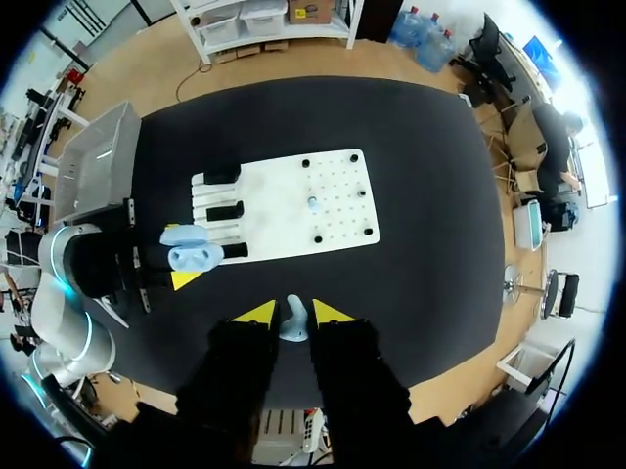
What distance is the case seen at (193, 256) from the camera at? Report lengths in cm.
Answer:
Around 15.8 centimeters.
From this vantage point, how far off is point (465, 181)? Report lengths in cm.
Answer:
Around 32.9 centimeters.
Is it more than 20 centimeters from the camera to point (183, 318)?
Answer:
Yes.
If I'm looking through this camera, how far away is point (470, 157)? Report lengths in cm.
Answer:
Around 33.3 centimeters.
Give me the direct distance from the case seen at (193, 256) to point (384, 337). Report lengths in cm.
Answer:
Around 33.5 centimeters.
How far is point (374, 121) from where the picture was taken? Report lengths in cm.
Answer:
Around 33.4 centimeters.
distance from camera to point (384, 337)? Report lengths in cm.
Answer:
Around 31.2 centimeters.
From the camera, how far is point (185, 189)? Report lengths in cm.
Answer:
Around 32.8 centimeters.
